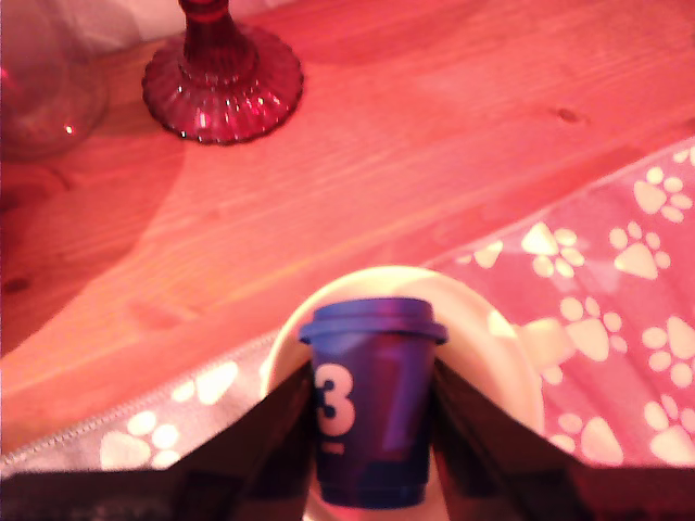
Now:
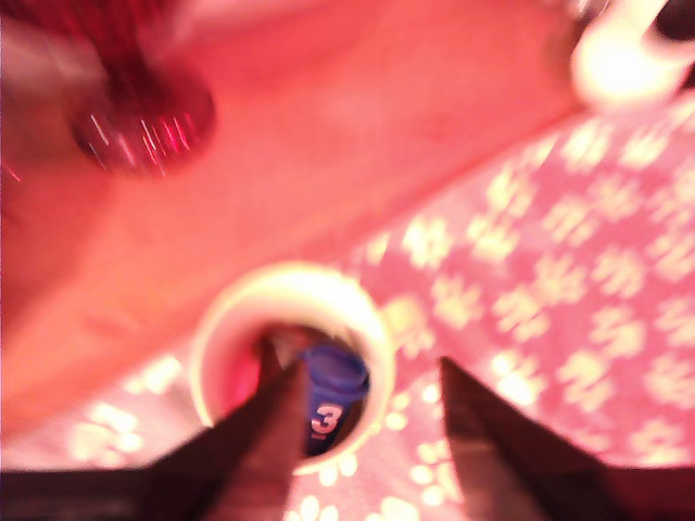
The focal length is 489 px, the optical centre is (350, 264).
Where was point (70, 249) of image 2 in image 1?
[126, 222]
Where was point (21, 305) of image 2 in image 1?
[63, 282]
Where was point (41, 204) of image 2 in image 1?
[100, 169]
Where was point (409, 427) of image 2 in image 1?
hidden
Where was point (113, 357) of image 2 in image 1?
[161, 354]
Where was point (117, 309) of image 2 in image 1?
[172, 297]
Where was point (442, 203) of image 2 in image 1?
[575, 200]
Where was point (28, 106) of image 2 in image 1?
[98, 62]
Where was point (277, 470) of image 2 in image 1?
on the gripper
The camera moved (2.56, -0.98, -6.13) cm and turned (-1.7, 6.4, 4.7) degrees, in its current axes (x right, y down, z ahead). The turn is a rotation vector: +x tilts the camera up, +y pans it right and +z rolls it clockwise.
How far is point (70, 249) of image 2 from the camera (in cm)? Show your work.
Same point in image 1: (126, 222)
Lens distortion: small
With the camera's turn undone = (126, 222) rotated by (1.7, -6.4, -4.7) degrees = (52, 226)
Disparity in y = 226 − 249 = -23 px
Pixels from centre = 226 − 264 = -38 px
Depth = (focal length × move down − pixels from centre × move ahead) / disparity = (489 × (-0.98) − (-38) × (-6.13)) / (-23) = (-479.22 − 232.94) / (-23) = -712.16 / (-23) = 31.0 cm
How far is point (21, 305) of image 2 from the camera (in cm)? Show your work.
Same point in image 1: (63, 282)
Lens distortion: small
With the camera's turn undone = (63, 282) rotated by (1.7, -6.4, -4.7) degrees = (-13, 296)
Disparity in x = -13 − 21 = -34 px
Pixels from centre = -13 − 350 = -363 px
Depth = (focal length × move right − pixels from centre × move ahead) / disparity = (489 × 2.56 − (-363) × (-6.13)) / (-34) = (1251.84 − 2225.19) / (-34) = -973.35 / (-34) = 28.6 cm
